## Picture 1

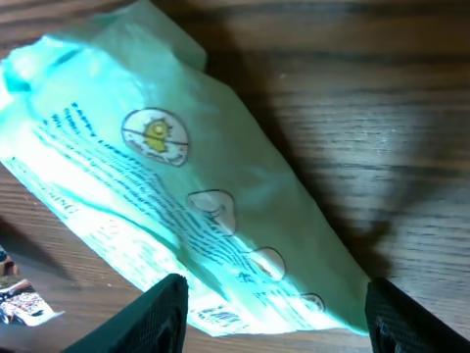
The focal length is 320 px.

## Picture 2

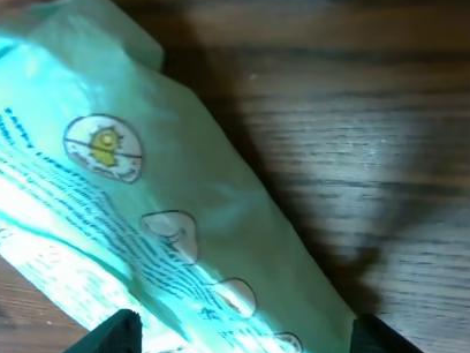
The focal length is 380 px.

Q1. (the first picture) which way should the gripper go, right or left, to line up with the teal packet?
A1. Left.

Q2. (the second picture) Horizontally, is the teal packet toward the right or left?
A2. Left.

